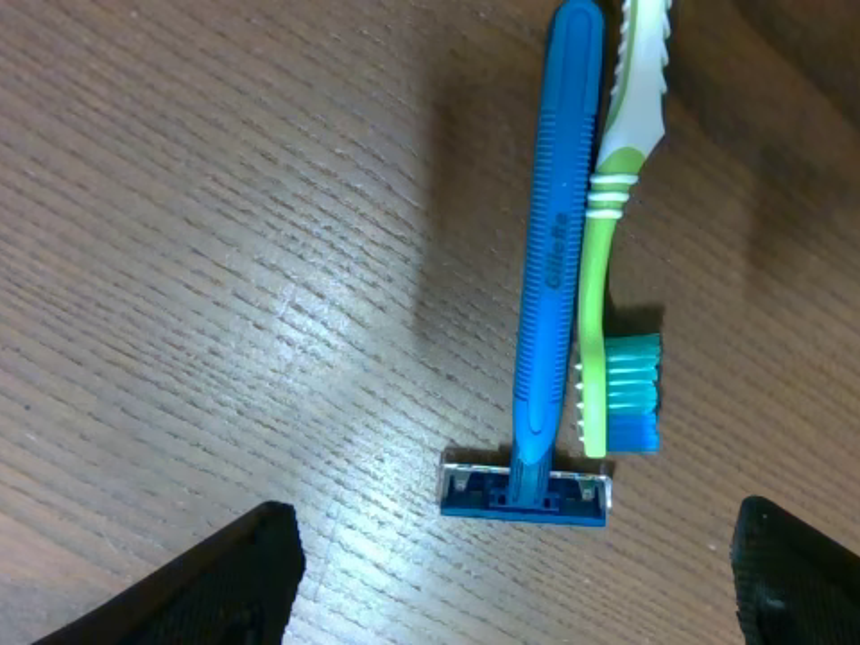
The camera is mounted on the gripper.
### If the toothbrush near [619, 359] were pushed a little toward the left edge of the frame, would it get farther from the centre?
no

### If a horizontal line swept up the image from its bottom edge, which would it touch first, the blue razor near [520, 493] or the toothbrush near [619, 359]?
the blue razor

